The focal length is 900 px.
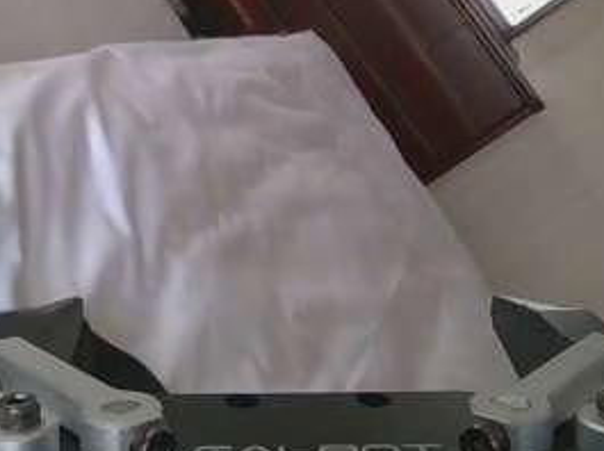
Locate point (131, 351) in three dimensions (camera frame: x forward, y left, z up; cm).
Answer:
(62.0, 11.7, -8.5)

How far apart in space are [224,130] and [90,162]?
33.6cm

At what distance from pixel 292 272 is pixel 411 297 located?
0.33 m

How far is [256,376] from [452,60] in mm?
2603

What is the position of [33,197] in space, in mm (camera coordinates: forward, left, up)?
(620, 188, 20)

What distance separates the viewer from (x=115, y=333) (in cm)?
62.3

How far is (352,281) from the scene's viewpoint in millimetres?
1080

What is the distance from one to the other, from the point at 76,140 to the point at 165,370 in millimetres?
204

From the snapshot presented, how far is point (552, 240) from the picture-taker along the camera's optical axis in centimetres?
374.4

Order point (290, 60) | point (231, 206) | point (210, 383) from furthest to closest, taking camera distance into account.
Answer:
point (290, 60) → point (231, 206) → point (210, 383)

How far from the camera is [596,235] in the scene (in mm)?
3709

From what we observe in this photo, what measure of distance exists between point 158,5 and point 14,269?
1199mm

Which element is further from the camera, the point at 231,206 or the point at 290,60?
the point at 290,60

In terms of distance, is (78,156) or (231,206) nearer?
(78,156)

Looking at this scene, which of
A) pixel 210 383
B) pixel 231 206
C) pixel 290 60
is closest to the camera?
pixel 210 383

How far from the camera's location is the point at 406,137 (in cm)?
328.6

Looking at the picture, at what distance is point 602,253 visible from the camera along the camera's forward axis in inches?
146.48

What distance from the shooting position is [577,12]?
137.81 inches

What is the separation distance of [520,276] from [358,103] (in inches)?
89.52

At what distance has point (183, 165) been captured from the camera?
85.6 cm

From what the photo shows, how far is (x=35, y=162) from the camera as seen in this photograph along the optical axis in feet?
2.11

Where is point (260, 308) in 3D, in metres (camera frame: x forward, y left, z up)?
(0.826, 0.038, -0.073)
